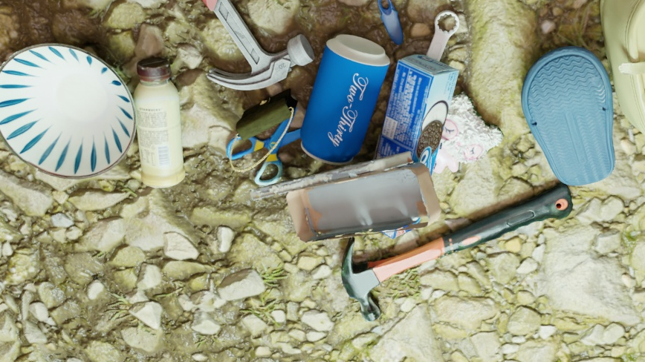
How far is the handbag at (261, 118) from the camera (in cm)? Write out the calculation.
Opposite edges: (289, 89), (233, 171)
Physical size across the view ~ 11.6 cm
Size in pixels = sqrt((289 - 233)**2 + (171 - 89)**2) = 99 px
Focal length ~ 680 px
Distance = focal length * physical size / size in pixels = 680 * 11.6 / 99 = 79.7 cm
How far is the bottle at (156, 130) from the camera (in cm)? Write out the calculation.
Opposite edges: (152, 56), (162, 188)
Physical size across the view ~ 16.7 cm
Size in pixels = sqrt((162 - 152)**2 + (188 - 56)**2) = 132 px
Distance = focal length * physical size / size in pixels = 680 * 16.7 / 132 = 86.0 cm
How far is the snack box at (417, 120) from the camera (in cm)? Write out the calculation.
Opposite edges: (416, 53), (389, 156)
Physical size across the view ~ 13.1 cm
Size in pixels = sqrt((416 - 389)**2 + (156 - 53)**2) = 106 px
Distance = focal length * physical size / size in pixels = 680 * 13.1 / 106 = 84.0 cm
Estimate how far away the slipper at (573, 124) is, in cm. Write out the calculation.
Opposite edges: (565, 46), (570, 185)
Physical size across the view ~ 17.2 cm
Size in pixels = sqrt((570 - 565)**2 + (185 - 46)**2) = 139 px
Distance = focal length * physical size / size in pixels = 680 * 17.2 / 139 = 84.1 cm
